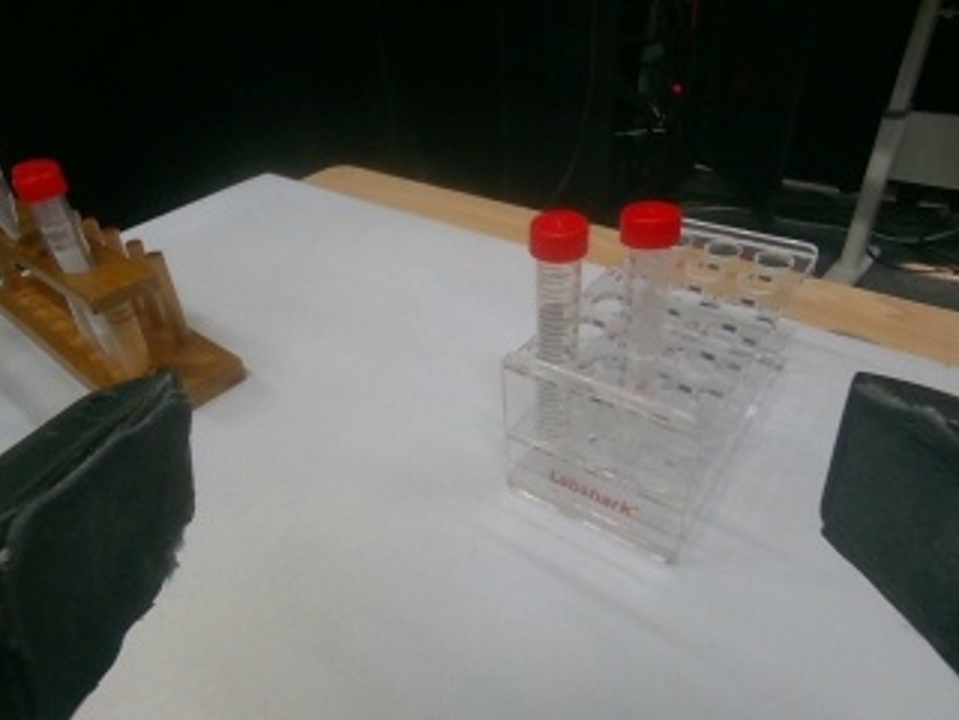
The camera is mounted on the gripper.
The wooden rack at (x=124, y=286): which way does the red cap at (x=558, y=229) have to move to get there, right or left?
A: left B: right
A
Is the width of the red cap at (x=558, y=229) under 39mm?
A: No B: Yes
B
